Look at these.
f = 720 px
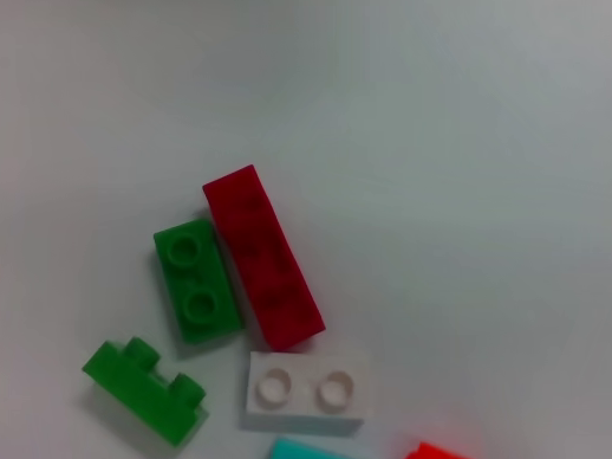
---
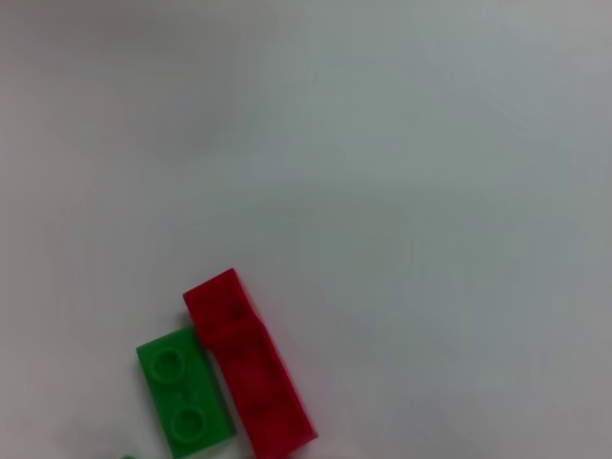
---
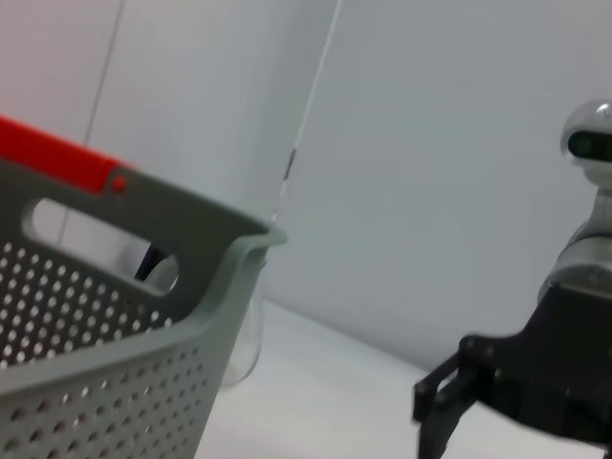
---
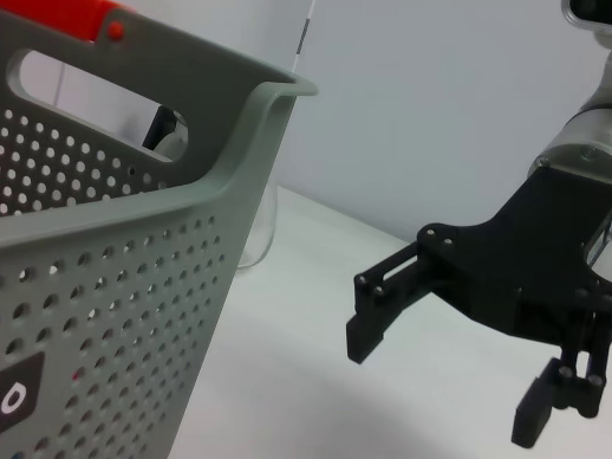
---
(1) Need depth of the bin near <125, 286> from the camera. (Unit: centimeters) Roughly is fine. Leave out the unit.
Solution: 22
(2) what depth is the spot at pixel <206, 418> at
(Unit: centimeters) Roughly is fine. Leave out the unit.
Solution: 38
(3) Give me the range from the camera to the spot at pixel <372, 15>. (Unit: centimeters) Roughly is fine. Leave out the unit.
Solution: 81
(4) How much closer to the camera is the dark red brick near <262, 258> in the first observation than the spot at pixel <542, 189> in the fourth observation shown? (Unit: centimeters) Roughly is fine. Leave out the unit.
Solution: 20
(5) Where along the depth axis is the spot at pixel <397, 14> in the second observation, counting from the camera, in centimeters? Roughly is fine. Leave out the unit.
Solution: 20
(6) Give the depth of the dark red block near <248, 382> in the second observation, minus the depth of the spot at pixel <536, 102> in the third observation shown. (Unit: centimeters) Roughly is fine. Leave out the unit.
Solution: -64
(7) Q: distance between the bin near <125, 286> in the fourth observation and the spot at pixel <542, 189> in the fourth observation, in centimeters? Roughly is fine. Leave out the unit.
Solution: 25
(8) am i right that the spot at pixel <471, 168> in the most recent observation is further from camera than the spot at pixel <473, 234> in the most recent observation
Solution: Yes.
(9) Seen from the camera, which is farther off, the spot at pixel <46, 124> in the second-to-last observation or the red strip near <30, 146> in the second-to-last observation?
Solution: spot at pixel <46, 124> in the second-to-last observation
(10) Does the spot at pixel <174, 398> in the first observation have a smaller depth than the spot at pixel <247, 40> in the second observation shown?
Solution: Yes.
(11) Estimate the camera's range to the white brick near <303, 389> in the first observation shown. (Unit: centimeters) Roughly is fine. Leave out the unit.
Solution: 18
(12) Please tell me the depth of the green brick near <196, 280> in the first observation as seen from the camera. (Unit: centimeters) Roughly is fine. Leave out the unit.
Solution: 19
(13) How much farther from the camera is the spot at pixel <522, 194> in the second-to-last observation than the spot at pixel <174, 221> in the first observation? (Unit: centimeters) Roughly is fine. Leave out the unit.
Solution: 63
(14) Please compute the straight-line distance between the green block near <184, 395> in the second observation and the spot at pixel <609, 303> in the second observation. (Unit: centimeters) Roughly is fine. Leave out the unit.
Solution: 11
